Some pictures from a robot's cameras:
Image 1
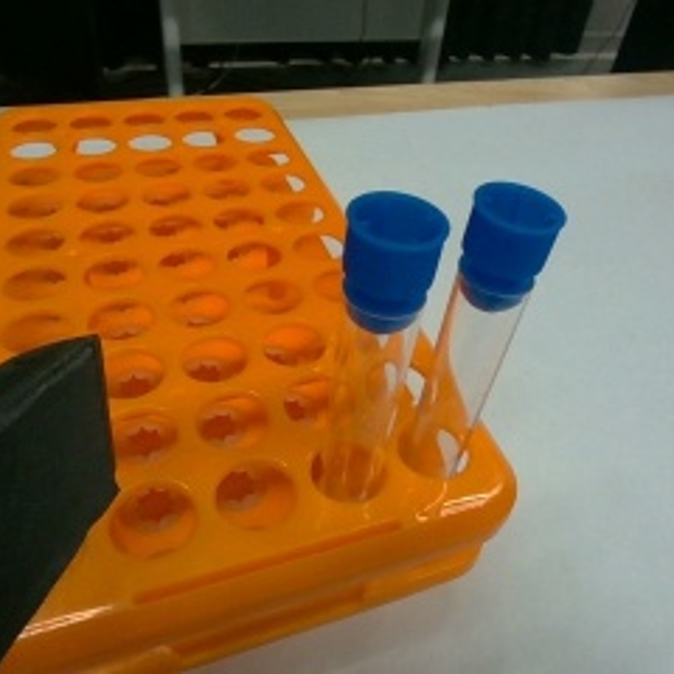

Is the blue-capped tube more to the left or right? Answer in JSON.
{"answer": "right"}
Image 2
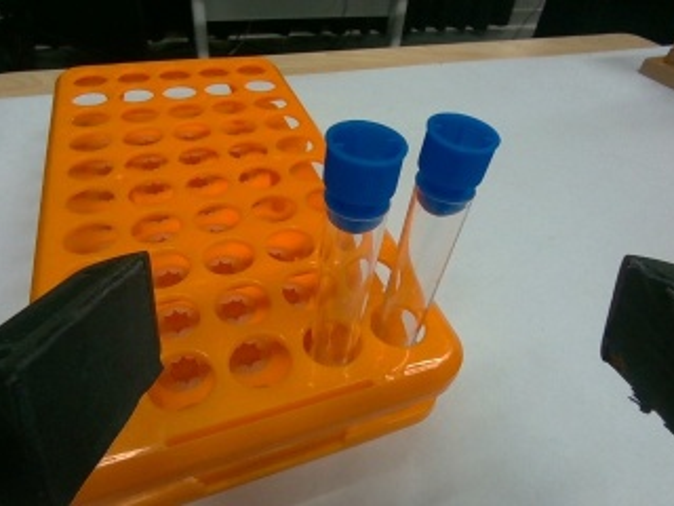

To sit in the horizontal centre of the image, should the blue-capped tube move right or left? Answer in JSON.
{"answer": "left"}
